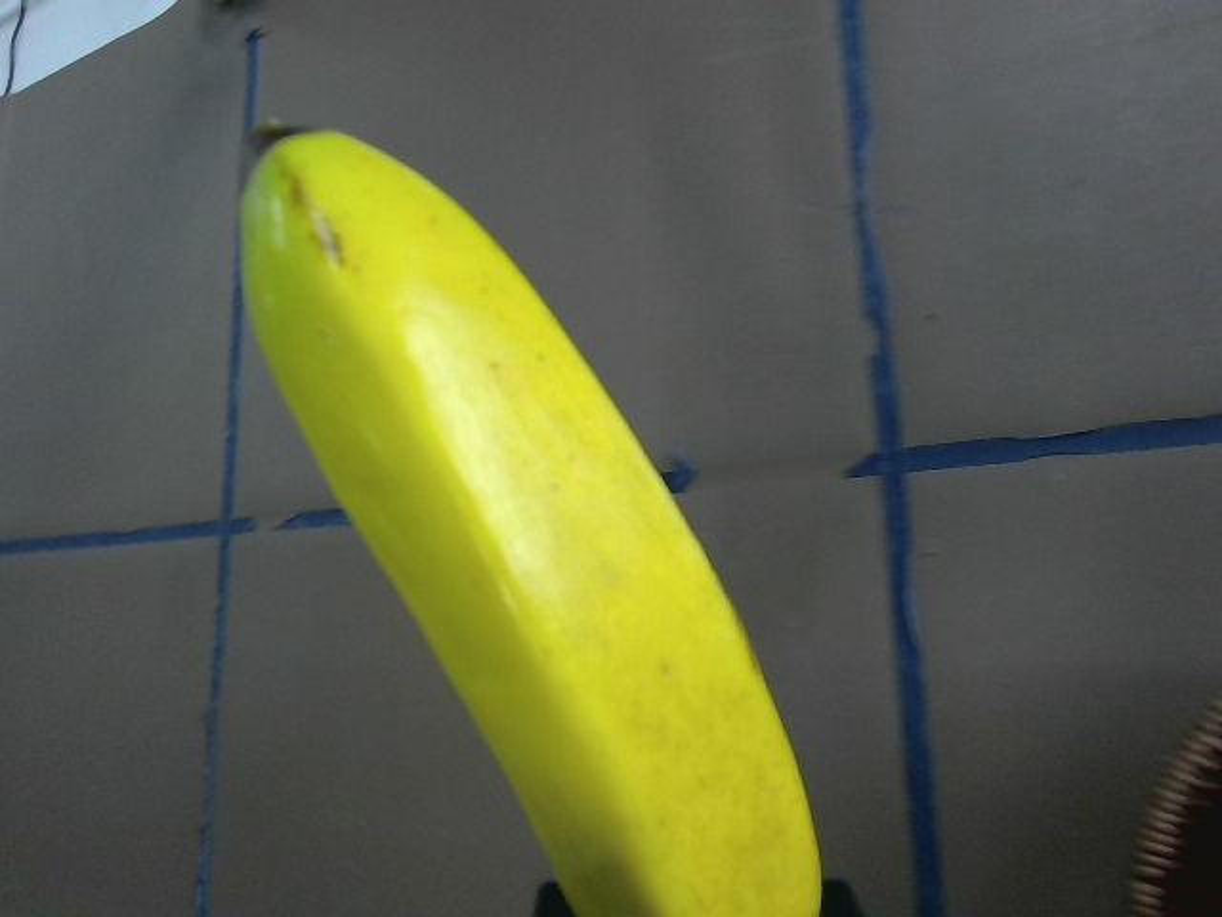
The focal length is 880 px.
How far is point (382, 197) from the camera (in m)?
0.105
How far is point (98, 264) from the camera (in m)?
0.654
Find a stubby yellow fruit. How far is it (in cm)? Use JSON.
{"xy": [468, 440], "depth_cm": 10.0}
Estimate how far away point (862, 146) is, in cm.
38.6
